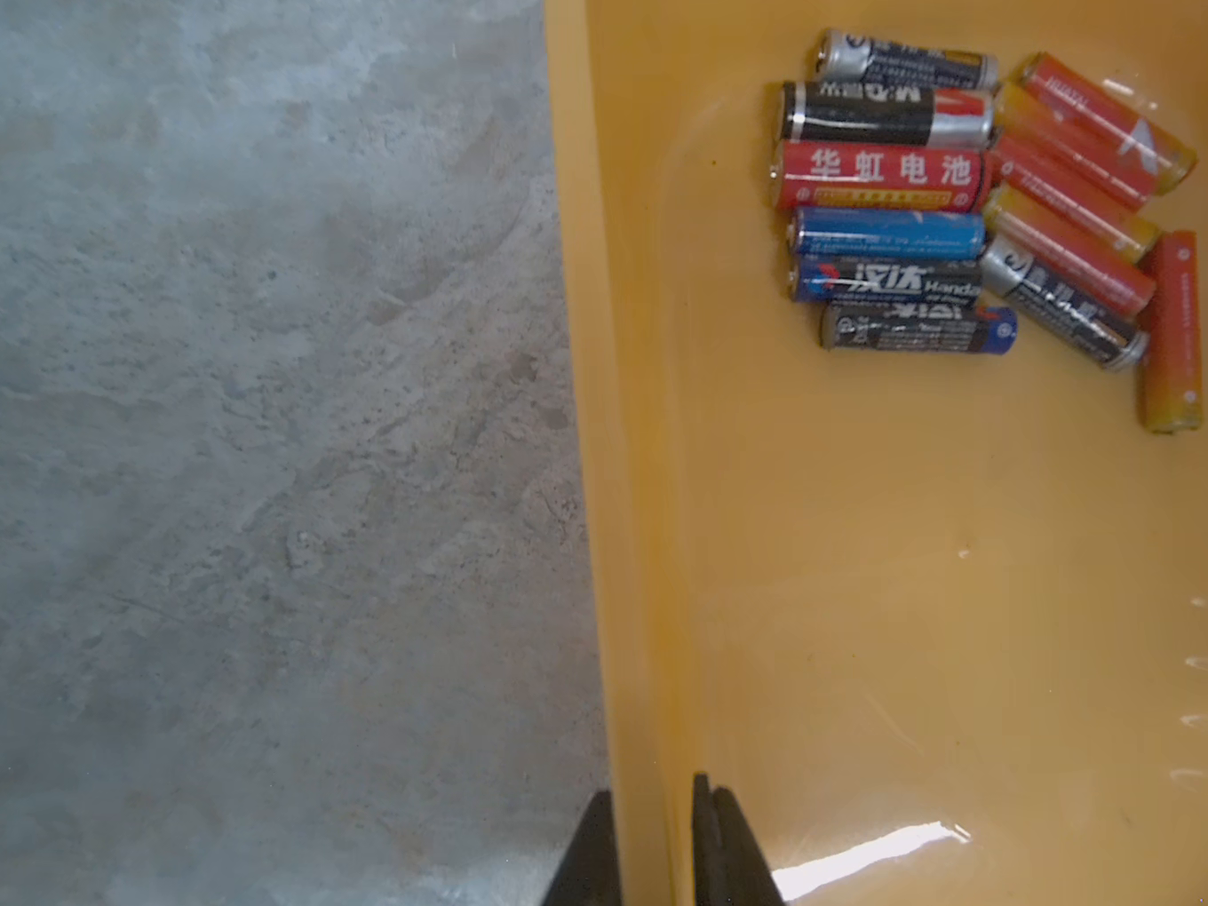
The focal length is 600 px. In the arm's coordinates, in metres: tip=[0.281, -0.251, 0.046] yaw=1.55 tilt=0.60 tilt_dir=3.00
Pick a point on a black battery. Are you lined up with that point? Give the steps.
Black battery: pixel (1018, 275)
Where the gripper would land if lowered vertically: (670, 801)
Gap right in the picture ≈ 0.089 m
Gap up in the picture ≈ 0.100 m
Picture right, in the arm's axes = (cos(yaw), sin(yaw)) = (cos(1.55), sin(1.55)) = (0.021, 1.000)
Picture up, in the arm's axes = (-sin(yaw), cos(yaw)) = (-1.000, 0.021)
Move = gap right · picture right + gap up · picture up = 0.089 · (0.021, 1.000) + 0.100 · (-1.000, 0.021) = (-0.098, 0.091) m
New position = tip + move = (0.281, -0.251) + (-0.098, 0.091) = (0.183, -0.160) m
Distance to move = √((-0.098)² + 0.091²) = 0.134 m
Lined up (within 0.02 m)? 0.134 ≥ 0.02, so no
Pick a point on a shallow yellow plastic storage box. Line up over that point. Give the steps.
Shallow yellow plastic storage box: pixel (1107, 697)
Where the gripper would land if lowered vertically: (670, 801)
Gap right in the picture ≈ 0.111 m
Gap up in the picture ≈ 0.004 m
Picture right, in the arm's axes = (cos(yaw), sin(yaw)) = (cos(1.55), sin(1.55)) = (0.021, 1.000)
Picture up, in the arm's axes = (-sin(yaw), cos(yaw)) = (-1.000, 0.021)
Move = gap right · picture right + gap up · picture up = 0.111 · (0.021, 1.000) + 0.004 · (-1.000, 0.021) = (-0.002, 0.111) m
New position = tip + move = (0.281, -0.251) + (-0.002, 0.111) = (0.279, -0.140) m
Distance to move = √((-0.002)² + 0.111²) = 0.111 m
Lined up before the move (within 0.02 m)? 0.111 ≥ 0.02, so no
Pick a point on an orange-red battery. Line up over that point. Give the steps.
Orange-red battery: pixel (822, 175)
Where the gripper would land if lowered vertically: (670, 801)
Gap right in the picture ≈ 0.040 m
Gap up in the picture ≈ 0.120 m
Picture right, in the arm's axes = (cos(yaw), sin(yaw)) = (cos(1.55), sin(1.55)) = (0.021, 1.000)
Picture up, in the arm's axes = (-sin(yaw), cos(yaw)) = (-1.000, 0.021)
Move = gap right · picture right + gap up · picture up = 0.040 · (0.021, 1.000) + 0.120 · (-1.000, 0.021) = (-0.119, 0.043) m
New position = tip + move = (0.281, -0.251) + (-0.119, 0.043) = (0.162, -0.208) m
Distance to move = √((-0.119)² + 0.043²) = 0.127 m
Lined up before the move (within 0.02 m)? 0.127 ≥ 0.02, so no
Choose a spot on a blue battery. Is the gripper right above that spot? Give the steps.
Blue battery: pixel (828, 231)
Where the gripper would land if lowered vertically: (670, 801)
Gap right in the picture ≈ 0.040 m
Gap up in the picture ≈ 0.107 m
Picture right, in the arm's axes = (cos(yaw), sin(yaw)) = (cos(1.55), sin(1.55)) = (0.021, 1.000)
Picture up, in the arm's axes = (-sin(yaw), cos(yaw)) = (-1.000, 0.021)
Move = gap right · picture right + gap up · picture up = 0.040 · (0.021, 1.000) + 0.107 · (-1.000, 0.021) = (-0.106, 0.042) m
New position = tip + move = (0.281, -0.251) + (-0.106, 0.042) = (0.175, -0.209) m
Distance to move = √((-0.106)² + 0.042²) = 0.114 m
Lined up (within 0.02 m)? 0.114 ≥ 0.02, so no
